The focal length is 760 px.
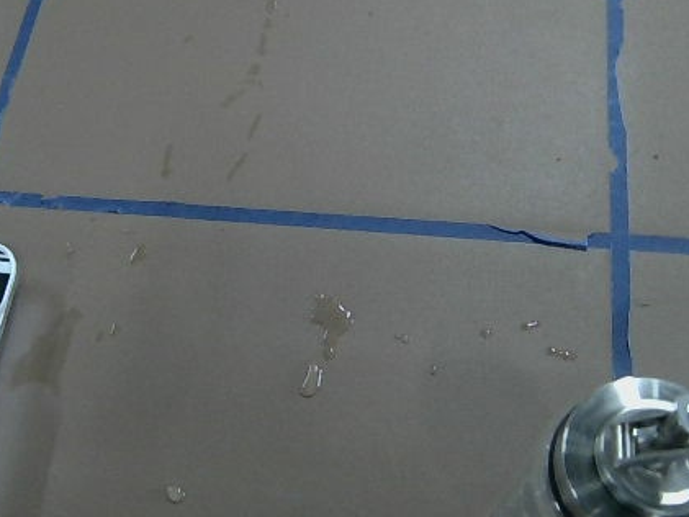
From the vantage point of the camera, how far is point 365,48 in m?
0.505

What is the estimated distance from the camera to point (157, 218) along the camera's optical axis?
456 millimetres

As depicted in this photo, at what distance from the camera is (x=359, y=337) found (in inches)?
16.33

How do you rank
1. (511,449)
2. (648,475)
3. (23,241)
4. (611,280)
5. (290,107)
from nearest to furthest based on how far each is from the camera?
(648,475), (511,449), (611,280), (23,241), (290,107)

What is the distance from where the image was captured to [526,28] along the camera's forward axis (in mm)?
504

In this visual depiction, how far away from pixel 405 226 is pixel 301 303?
76 mm

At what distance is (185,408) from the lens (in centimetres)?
40.2

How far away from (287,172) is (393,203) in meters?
0.069

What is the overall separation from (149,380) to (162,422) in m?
0.026

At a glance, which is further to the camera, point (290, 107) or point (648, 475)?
point (290, 107)

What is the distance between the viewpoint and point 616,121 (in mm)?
467

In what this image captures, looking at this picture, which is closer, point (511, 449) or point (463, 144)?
point (511, 449)

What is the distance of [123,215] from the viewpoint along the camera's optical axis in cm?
45.8

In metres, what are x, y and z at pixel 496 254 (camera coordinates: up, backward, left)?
(0.002, -0.433, -0.086)

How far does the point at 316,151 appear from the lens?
0.471 m

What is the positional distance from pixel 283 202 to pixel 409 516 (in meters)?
0.195

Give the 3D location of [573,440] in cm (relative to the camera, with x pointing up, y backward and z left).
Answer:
(-5.5, -23.0, -6.9)

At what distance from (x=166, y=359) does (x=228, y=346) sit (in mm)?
35

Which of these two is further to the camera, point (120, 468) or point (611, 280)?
point (611, 280)

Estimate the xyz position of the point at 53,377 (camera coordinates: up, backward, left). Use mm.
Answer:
(-66, -413, 163)

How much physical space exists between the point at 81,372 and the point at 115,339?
0.085 ft

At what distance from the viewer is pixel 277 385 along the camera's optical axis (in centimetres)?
40.5

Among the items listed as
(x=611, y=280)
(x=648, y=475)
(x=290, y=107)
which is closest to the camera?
(x=648, y=475)
